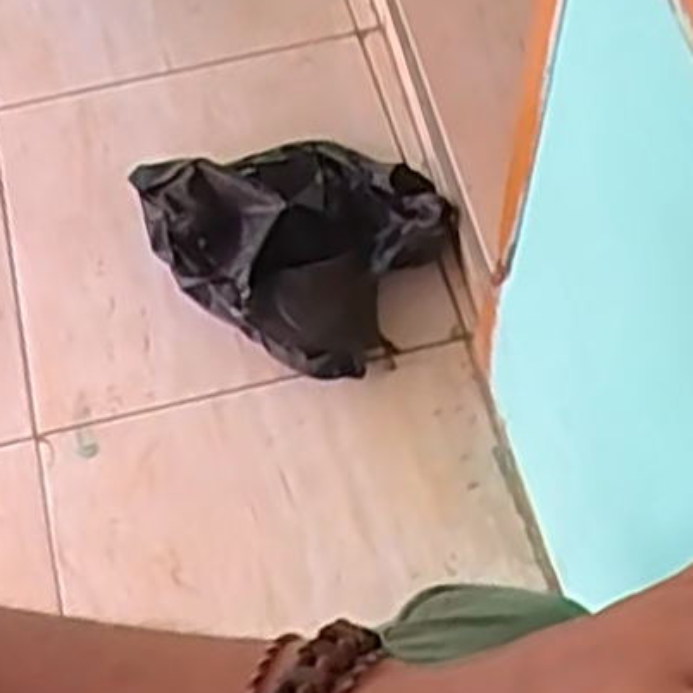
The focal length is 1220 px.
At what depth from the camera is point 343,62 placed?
135.4 centimetres

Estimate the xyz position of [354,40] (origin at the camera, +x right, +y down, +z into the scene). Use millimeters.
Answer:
(8, -339, 1364)

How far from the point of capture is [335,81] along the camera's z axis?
1.336 meters

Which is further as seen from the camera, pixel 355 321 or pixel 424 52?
pixel 424 52

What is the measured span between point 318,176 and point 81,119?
0.938 feet

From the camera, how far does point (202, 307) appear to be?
1.094 meters

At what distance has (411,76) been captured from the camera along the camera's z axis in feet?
4.353

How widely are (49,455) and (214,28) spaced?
1.883ft

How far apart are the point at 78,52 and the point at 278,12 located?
23.2 cm

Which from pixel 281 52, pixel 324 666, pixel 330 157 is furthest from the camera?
pixel 281 52

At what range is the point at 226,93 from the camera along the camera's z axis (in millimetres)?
1302

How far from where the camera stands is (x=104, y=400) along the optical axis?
3.527ft

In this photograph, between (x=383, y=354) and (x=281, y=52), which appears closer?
(x=383, y=354)

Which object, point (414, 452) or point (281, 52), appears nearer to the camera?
point (414, 452)

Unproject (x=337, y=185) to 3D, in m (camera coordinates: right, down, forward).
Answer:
(-0.009, -0.152, 1.155)

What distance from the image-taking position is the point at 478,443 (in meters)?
1.058

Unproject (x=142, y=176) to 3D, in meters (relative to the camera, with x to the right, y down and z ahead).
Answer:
(-0.187, -0.155, 1.111)

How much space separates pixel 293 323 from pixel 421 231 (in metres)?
0.156

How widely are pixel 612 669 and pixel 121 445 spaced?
0.884m

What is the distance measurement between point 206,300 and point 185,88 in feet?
1.087

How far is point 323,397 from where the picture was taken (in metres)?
1.094

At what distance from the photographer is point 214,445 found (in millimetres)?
1053

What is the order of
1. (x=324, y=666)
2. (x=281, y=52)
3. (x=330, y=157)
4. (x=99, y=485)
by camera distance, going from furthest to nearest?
(x=281, y=52) → (x=330, y=157) → (x=99, y=485) → (x=324, y=666)
